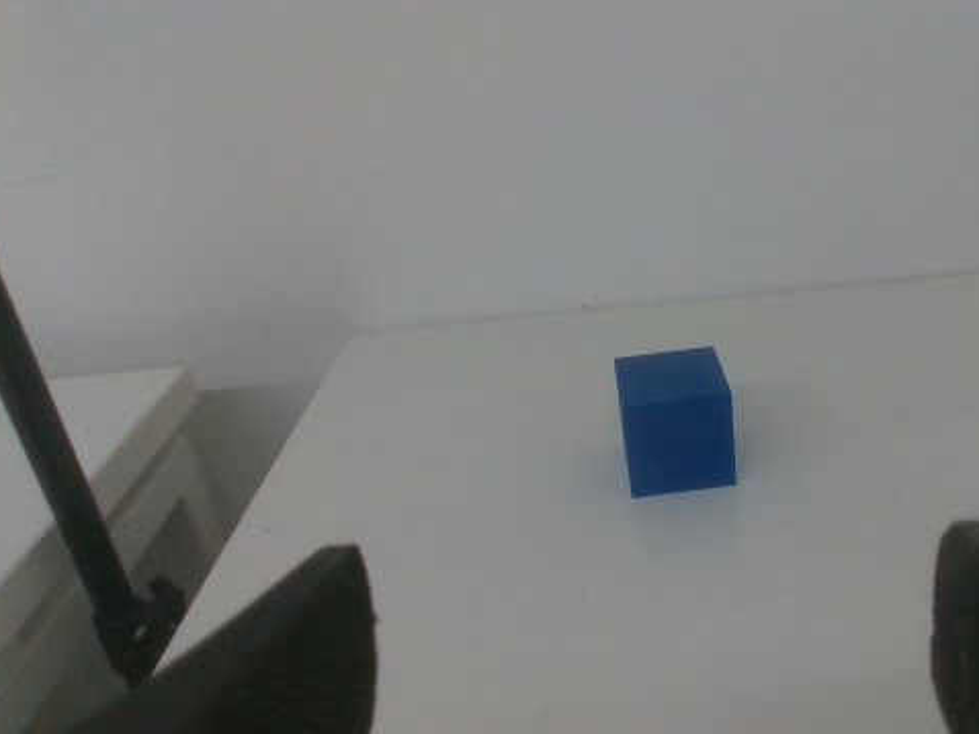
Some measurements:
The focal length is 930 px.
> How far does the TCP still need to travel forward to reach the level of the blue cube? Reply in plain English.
The gripper's remaining advance to be level with the blue cube is 11.1 inches.
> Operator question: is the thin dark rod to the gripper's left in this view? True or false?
True
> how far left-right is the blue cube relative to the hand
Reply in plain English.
Measured sideways from the fingers, the position of the blue cube is 0.7 inches right.
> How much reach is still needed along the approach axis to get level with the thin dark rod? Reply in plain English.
To be level with the thin dark rod, the gripper must still advance 10.5 inches.
